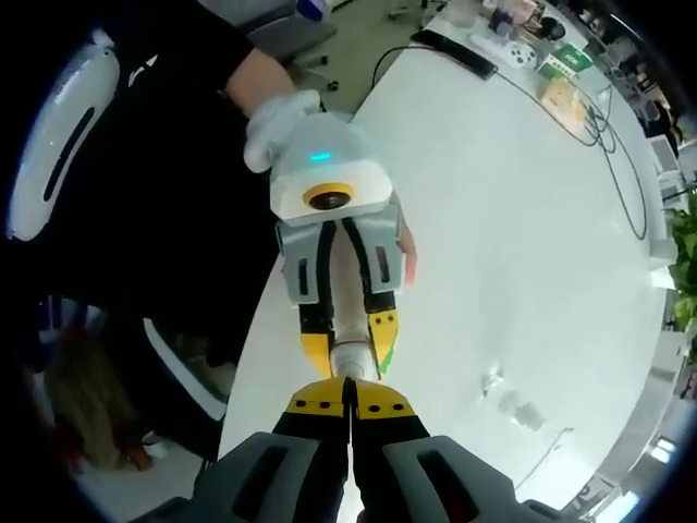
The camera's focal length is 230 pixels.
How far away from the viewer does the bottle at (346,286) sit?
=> 9.3 inches
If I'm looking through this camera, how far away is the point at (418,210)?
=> 9.5 inches
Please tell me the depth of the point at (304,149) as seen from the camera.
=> 3.9 inches
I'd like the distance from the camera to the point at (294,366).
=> 9.2 inches
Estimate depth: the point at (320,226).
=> 6.5 inches
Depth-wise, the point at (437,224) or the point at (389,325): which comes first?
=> The point at (389,325)
